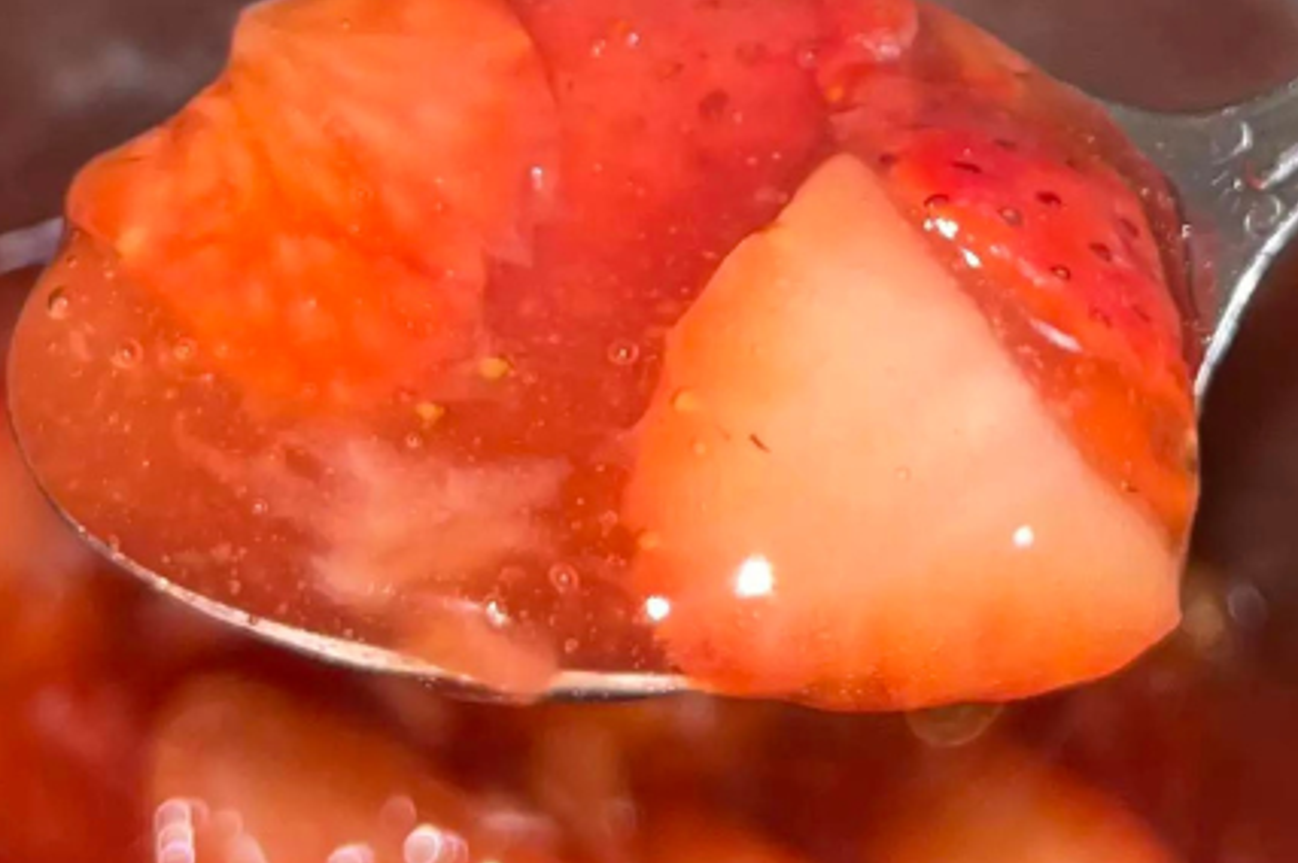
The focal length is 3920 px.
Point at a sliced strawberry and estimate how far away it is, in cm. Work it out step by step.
Pixel: (876, 484)
Opposite edges: (694, 302), (1080, 679)
Apparent size = √((1080 − 694)² + (679 − 302)²) = 540 px
Actual size ≈ 2.8 cm
Depth = focal length × actual size ÷ apparent size = 3920 × 2.8 ÷ 540 = 20.3 cm
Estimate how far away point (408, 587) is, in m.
0.207
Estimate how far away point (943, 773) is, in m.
0.235
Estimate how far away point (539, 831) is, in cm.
22.9
